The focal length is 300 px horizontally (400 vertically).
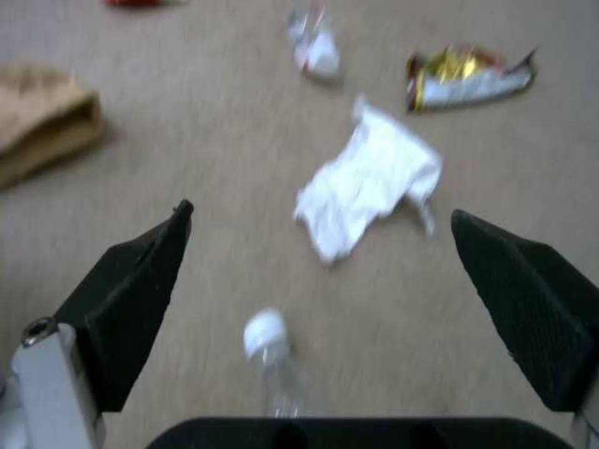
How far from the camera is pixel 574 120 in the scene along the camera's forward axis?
1.018 feet

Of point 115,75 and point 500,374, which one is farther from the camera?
point 115,75

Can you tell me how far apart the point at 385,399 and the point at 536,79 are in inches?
13.19

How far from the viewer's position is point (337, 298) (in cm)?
21.4

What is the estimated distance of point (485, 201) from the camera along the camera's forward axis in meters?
0.26

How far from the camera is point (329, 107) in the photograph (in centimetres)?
30.7

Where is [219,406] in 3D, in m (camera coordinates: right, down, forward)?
(-0.049, 0.080, 0.180)

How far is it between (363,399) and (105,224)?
214mm

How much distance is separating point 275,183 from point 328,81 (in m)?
0.12

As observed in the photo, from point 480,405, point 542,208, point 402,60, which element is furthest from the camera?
point 402,60

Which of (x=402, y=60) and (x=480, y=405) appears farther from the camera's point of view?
(x=402, y=60)

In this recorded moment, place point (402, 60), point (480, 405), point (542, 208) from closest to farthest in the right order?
1. point (480, 405)
2. point (542, 208)
3. point (402, 60)

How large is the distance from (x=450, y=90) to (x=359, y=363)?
9.64 inches

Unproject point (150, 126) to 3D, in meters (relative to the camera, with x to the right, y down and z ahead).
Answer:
(-0.145, -0.071, 0.289)

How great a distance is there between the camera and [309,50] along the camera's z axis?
0.33m

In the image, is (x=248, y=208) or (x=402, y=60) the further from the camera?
(x=402, y=60)

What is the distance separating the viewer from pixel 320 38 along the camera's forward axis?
338mm

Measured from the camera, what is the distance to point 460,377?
191mm

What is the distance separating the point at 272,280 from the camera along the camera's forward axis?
219 mm

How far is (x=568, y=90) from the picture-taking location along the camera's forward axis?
0.33m

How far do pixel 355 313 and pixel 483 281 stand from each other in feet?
0.37

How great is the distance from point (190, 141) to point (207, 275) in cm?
11.1

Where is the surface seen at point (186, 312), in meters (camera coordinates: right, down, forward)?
(-0.078, 0.044, 0.207)
